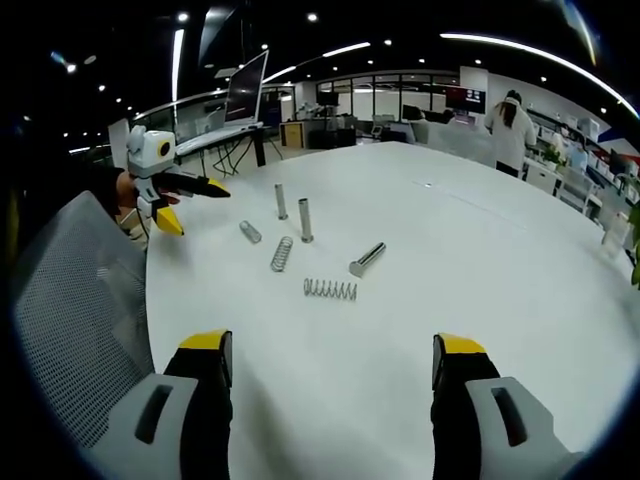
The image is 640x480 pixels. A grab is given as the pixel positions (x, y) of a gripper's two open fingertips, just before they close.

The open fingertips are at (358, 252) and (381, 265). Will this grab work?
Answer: Yes

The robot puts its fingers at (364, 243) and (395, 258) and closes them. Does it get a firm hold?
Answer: Yes

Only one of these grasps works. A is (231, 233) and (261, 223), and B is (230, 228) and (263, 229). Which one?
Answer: A

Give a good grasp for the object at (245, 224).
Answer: [[229, 236], [263, 221]]

